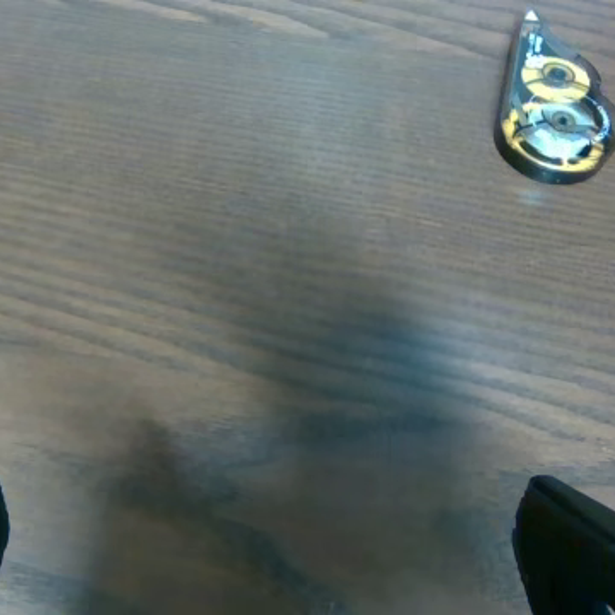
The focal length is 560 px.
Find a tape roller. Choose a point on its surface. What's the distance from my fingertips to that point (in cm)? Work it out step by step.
Where the fingertips would meet: pixel (251, 504), depth ≈ 9.5 cm
Tape roller: pixel (557, 122), depth ≈ 22.5 cm
Forward = object depth - fingertip depth = 22.5 - 9.5 = 13.0 cm
Right of the fingertips ≈ 12.4 cm
Down from the fingertips ≈ -11.0 cm
Straight-line distance = √(forward² + right² + down²) = √(13.0² + 12.4² + (-11.0)²) = 21.1 cm
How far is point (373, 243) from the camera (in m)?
0.212
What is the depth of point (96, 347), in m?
0.193
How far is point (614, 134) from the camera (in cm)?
22.5
